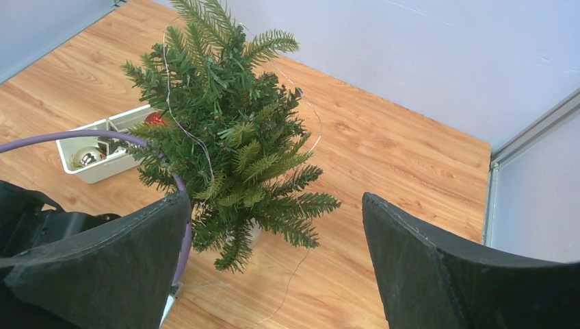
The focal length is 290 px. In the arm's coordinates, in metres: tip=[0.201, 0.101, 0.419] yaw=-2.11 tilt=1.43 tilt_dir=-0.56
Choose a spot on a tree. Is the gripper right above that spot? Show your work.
Tree: pixel (228, 104)
Going straight down, the gripper lands at: (254, 300)
Offset right in the image ~ -0.036 m
Offset up in the image ~ 0.101 m
Image right, in the arm's axes = (cos(yaw), sin(yaw)) = (cos(-2.11), sin(-2.11)) = (-0.513, -0.858)
Image up, in the arm's axes = (-sin(yaw), cos(yaw)) = (0.858, -0.513)
Move = offset right * image right + offset up * image up = -0.036 * (-0.513, -0.858) + 0.101 * (0.858, -0.513) = (0.105, -0.021) m
Target = tip + move = (0.201, 0.101) + (0.105, -0.021) = (0.306, 0.080) m
Length of the move = sqrt(0.105**2 + (-0.021)**2) = 0.107 m
Lined up (within 0.02 m)? 0.107 >= 0.02, so no
